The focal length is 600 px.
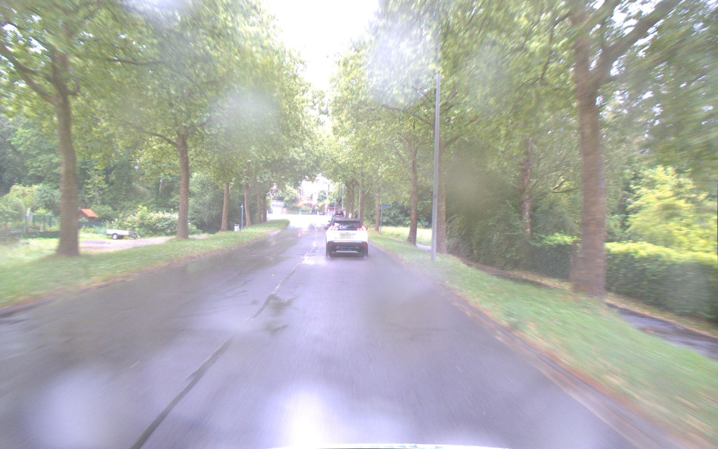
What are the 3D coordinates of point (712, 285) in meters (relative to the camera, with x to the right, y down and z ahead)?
(10.14, 1.79, 17.62)

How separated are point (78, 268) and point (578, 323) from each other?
11.1 metres

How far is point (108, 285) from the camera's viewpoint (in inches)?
530

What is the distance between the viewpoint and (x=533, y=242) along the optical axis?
3408cm

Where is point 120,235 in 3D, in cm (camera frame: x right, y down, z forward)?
(-2279, 133, 5644)

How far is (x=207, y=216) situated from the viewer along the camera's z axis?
72188 mm

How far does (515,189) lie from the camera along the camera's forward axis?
1428 inches

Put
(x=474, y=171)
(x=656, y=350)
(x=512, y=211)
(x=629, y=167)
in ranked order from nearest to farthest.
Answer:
(x=656, y=350), (x=629, y=167), (x=512, y=211), (x=474, y=171)

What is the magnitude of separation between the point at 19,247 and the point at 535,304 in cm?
3104

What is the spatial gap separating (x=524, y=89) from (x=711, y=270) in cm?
748

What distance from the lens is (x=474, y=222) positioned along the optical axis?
40.6 meters

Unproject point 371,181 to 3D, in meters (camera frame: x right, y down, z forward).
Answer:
(0.79, -4.81, 77.59)

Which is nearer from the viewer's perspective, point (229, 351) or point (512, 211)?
point (229, 351)

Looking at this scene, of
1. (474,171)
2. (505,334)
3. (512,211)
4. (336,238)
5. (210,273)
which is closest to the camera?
(505,334)

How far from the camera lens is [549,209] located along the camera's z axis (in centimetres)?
3428

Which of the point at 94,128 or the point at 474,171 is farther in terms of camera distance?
the point at 474,171

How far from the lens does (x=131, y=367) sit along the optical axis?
609 cm

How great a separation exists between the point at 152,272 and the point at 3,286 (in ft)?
17.8

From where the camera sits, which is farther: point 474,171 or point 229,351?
point 474,171

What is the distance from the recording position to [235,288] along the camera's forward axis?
1291cm

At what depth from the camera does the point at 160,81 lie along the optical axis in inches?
981

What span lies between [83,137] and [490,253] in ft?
83.5

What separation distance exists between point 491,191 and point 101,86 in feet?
80.3
